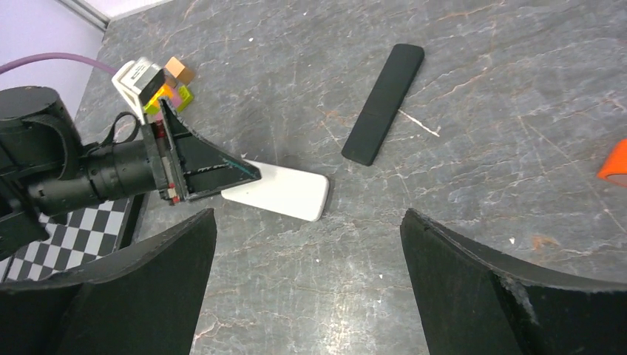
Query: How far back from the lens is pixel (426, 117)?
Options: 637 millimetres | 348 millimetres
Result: 348 millimetres
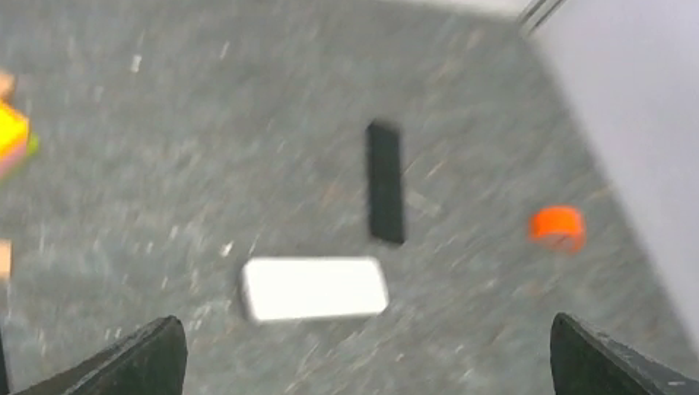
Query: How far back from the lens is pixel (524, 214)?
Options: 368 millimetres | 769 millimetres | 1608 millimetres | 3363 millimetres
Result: 769 millimetres
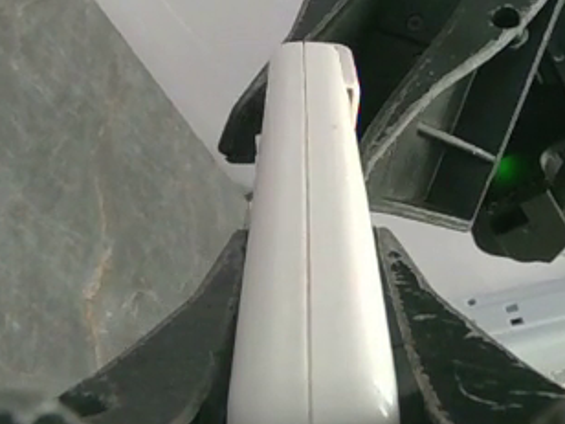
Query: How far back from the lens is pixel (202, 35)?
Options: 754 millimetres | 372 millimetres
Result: 754 millimetres
